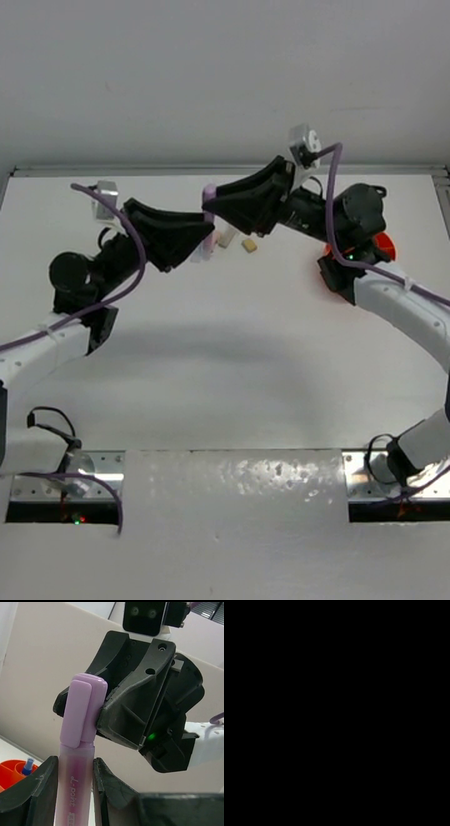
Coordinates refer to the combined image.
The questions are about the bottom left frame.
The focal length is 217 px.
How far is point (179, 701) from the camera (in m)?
0.267
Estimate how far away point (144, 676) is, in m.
0.163
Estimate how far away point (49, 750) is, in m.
0.897
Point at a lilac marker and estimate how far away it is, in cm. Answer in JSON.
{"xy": [72, 814], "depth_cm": 14.5}
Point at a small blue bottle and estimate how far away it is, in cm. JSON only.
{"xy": [27, 766], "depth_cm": 50.6}
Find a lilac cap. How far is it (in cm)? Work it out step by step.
Location: (83, 709)
Edge pixels: (73, 747), (91, 674)
Apparent size = sqrt((91 - 73)**2 + (747 - 674)**2) = 75 px
Real size ~ 4.5 cm
Distance from the camera = focal length * real size / apparent size = 217 * 4.5 / 75 = 13.0 cm
